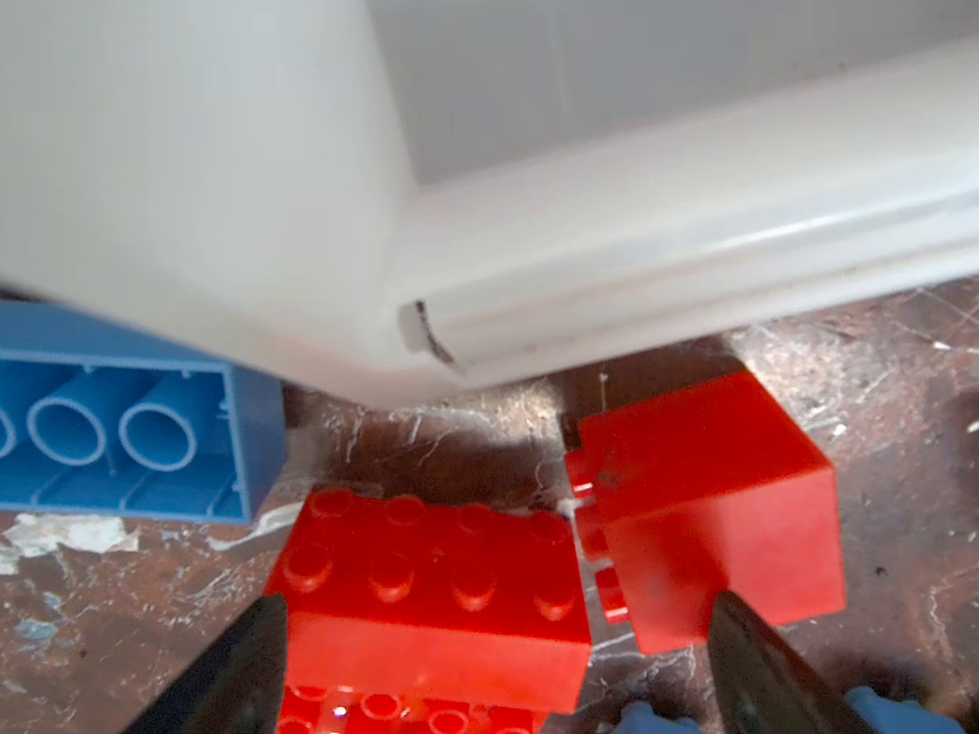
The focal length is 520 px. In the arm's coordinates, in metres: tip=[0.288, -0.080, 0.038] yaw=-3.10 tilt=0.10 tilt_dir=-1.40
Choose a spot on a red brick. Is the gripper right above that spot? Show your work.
Red brick: at (432, 590)
Spot straight below the gripper: (492, 588)
Offset right in the picture: about -0.012 m
Offset up in the picture: about -0.001 m
Picture right, in the arm's axes = (cos(yaw), sin(yaw)) = (cos(-3.10), sin(-3.10)) = (-0.999, -0.042)
Picture up, in the arm's axes = (-sin(yaw), cos(yaw)) = (0.042, -0.999)
Move = offset right * picture right + offset up * picture up = -0.012 * (-0.999, -0.042) + (-0.001) * (0.042, -0.999) = (0.012, 0.002) m
Goal = tip + move = (0.288, -0.080) + (0.012, 0.002) = (0.300, -0.078) m
Length of the move = sqrt(0.012^2 + 0.002^2) = 0.012 m
Lined up (within 0.02 m)? 0.012 < 0.02, so yes
